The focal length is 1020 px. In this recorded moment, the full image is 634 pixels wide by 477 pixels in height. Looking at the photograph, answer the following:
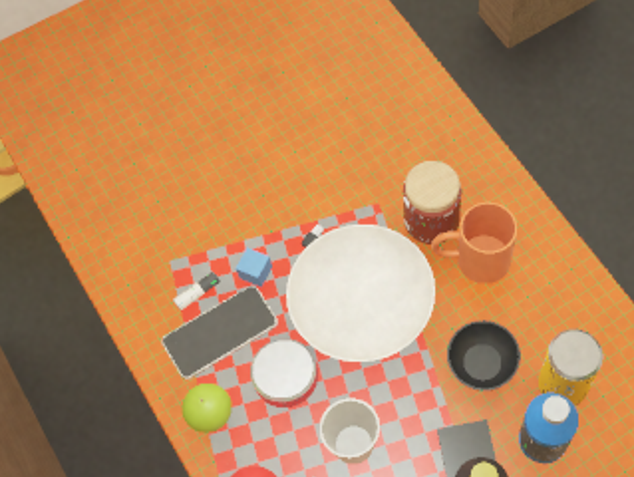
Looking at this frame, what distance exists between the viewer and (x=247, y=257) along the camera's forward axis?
4.575 feet

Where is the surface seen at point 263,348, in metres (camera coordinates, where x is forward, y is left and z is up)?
(1.335, 0.068, -0.143)

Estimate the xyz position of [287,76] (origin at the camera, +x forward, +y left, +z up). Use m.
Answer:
(1.557, 0.044, 0.245)

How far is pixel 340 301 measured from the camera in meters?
1.386

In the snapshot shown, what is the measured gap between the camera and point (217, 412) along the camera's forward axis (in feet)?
4.227

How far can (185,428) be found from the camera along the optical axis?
4.383ft

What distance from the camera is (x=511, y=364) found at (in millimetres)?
1312

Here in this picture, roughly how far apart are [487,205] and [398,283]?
0.164 metres

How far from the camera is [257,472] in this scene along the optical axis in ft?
4.072

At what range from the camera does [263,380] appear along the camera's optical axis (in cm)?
131.6

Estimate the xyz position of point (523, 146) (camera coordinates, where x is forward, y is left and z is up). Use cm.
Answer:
(243.3, -49.8, 22.3)

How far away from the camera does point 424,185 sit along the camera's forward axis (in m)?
1.331

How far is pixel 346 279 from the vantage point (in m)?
1.399
